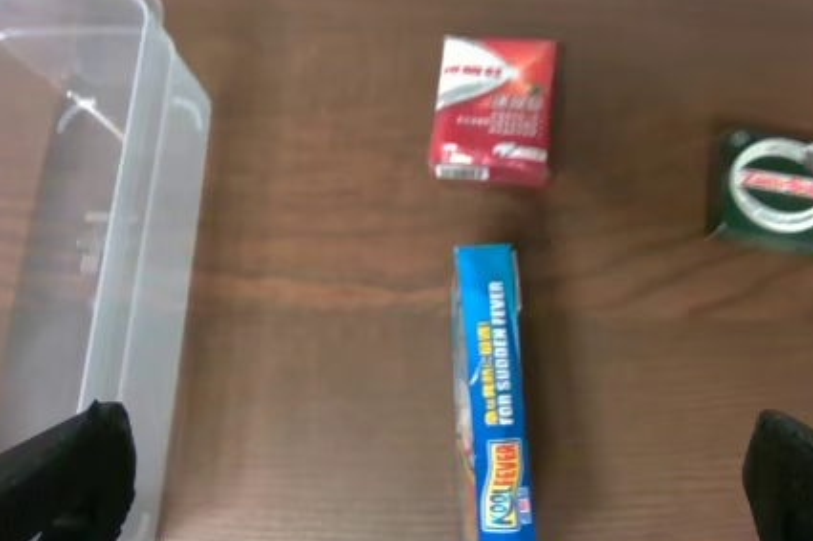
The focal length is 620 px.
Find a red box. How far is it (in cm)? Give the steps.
Location: (496, 71)
Opposite edges: (487, 180), (497, 39)
Size in pixels = sqrt((497 - 487)^2 + (180 - 39)^2) = 141 px
Actual size ≈ 8.9 cm
Distance from the camera = focal length * actual size / size in pixels = 620 * 8.9 / 141 = 39.1 cm
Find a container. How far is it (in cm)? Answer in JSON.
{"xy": [8, 312], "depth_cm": 38.5}
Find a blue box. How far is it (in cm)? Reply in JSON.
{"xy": [488, 383], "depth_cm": 25.3}
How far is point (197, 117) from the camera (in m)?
0.391
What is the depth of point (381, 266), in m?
0.379
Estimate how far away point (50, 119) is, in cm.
41.8
